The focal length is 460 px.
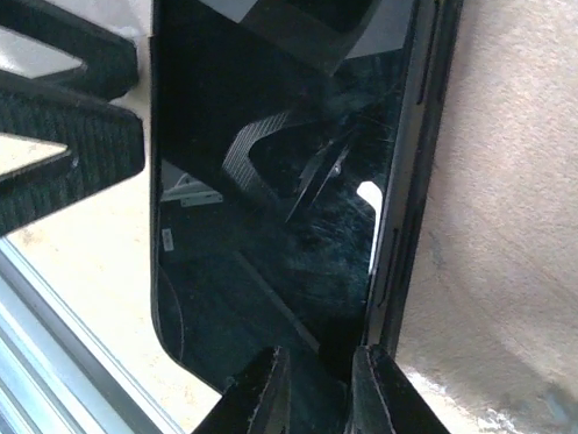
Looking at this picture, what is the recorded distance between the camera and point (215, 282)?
127 mm

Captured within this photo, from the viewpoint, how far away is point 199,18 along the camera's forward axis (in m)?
0.116

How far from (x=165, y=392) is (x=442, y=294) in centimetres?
11.0

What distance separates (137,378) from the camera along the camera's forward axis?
17.2cm

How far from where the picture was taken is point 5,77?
0.294 ft

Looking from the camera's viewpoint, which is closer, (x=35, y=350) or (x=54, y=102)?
(x=54, y=102)

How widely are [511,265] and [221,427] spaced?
0.065 m

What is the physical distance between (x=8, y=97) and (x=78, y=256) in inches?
4.07

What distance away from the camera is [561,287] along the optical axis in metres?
0.087

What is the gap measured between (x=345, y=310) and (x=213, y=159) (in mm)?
52

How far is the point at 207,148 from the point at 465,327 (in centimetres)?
7.7

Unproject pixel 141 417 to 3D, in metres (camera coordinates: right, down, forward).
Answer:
(-0.056, 0.076, 0.176)

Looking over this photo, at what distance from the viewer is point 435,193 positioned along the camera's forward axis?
0.098 metres

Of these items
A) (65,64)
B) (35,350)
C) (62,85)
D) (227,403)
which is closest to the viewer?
(227,403)

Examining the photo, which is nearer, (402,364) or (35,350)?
(402,364)

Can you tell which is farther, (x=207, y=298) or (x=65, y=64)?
(x=65, y=64)

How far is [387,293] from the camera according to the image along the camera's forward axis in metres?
0.103

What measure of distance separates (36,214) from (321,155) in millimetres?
65

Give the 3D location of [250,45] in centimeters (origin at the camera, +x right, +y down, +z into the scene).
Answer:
(-0.9, -4.0, 10.8)

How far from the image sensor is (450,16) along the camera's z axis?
0.286ft

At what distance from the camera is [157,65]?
127 mm

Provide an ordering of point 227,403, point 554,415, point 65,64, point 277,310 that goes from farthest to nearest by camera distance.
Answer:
point 65,64
point 277,310
point 554,415
point 227,403

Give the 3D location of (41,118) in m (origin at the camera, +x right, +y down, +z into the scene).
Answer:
(-0.049, -0.020, 0.093)
